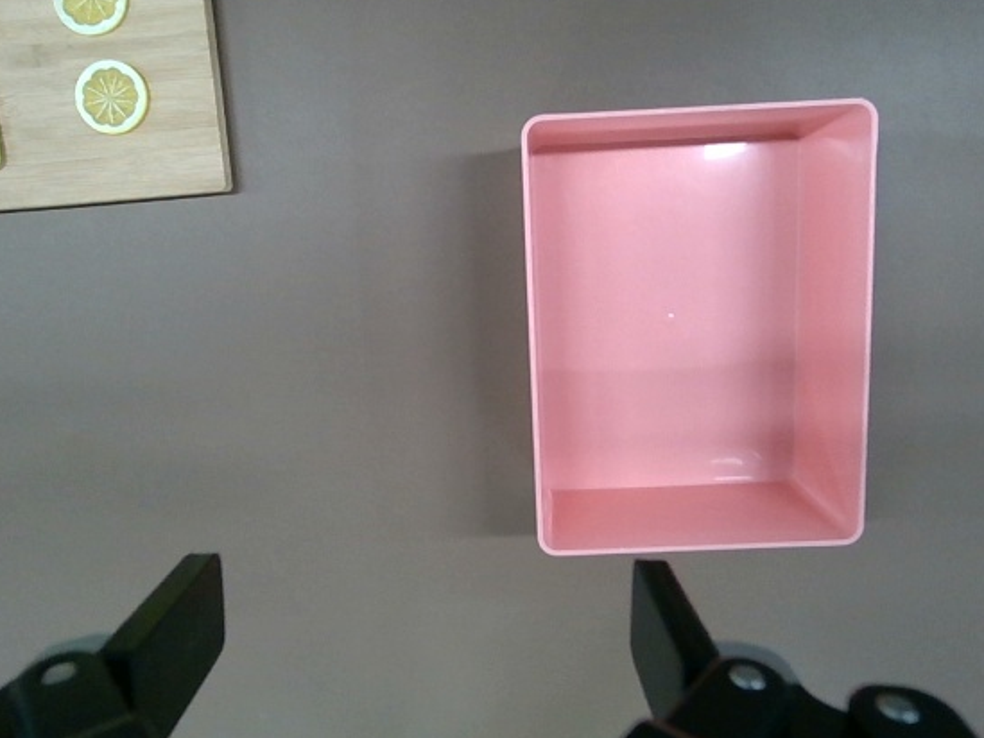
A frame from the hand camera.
* **the pink bin at pixel x=699, y=237 est. width:** 25.7 centimetres
* **the pink bin at pixel x=699, y=237 depth (from camera):** 57.9 centimetres
